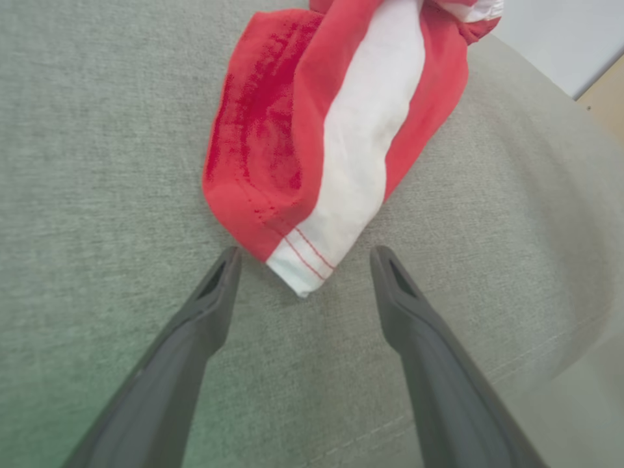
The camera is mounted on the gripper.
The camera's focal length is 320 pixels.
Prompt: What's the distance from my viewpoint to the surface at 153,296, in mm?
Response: Approx. 94 mm

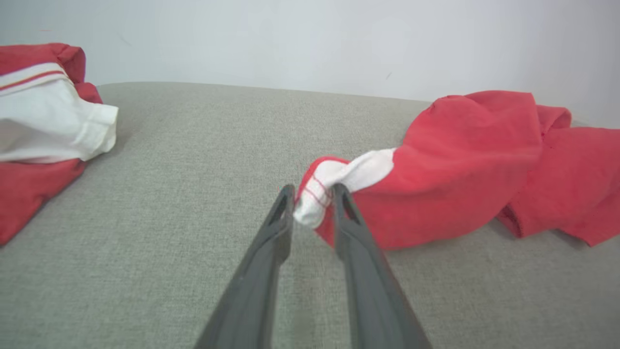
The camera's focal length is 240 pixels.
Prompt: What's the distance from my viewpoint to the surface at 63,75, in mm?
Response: Approx. 190 mm

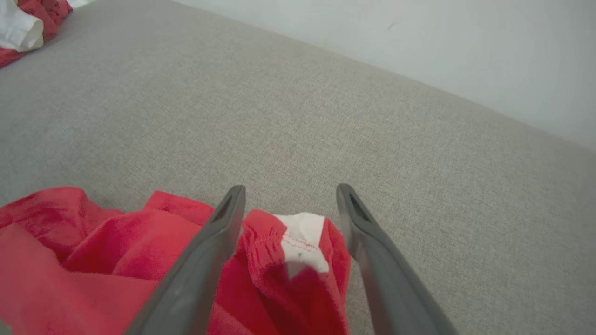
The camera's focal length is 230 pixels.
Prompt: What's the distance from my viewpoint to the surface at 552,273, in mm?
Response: Approx. 170 mm

